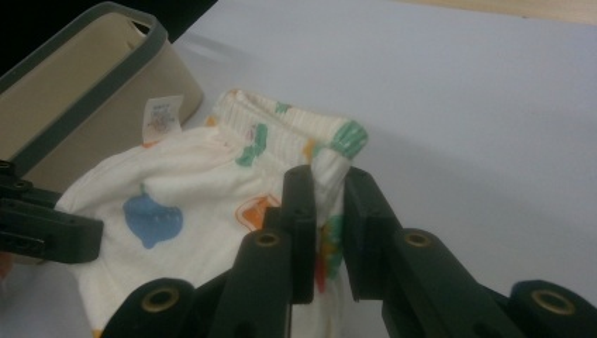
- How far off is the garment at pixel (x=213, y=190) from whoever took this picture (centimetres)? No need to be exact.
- Looks like 13 cm.
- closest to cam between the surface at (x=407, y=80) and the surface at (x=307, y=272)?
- The surface at (x=307, y=272) is nearer the lens.
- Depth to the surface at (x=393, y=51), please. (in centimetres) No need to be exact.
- 28 cm, roughly.
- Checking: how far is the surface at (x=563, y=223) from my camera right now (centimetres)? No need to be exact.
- I'd say 17 cm.
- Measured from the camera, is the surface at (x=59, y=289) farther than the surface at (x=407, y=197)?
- yep
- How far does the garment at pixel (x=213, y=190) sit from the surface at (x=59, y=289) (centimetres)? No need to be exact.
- Around 25 cm.
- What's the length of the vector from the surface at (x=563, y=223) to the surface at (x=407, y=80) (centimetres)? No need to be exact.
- I'd say 15 cm.
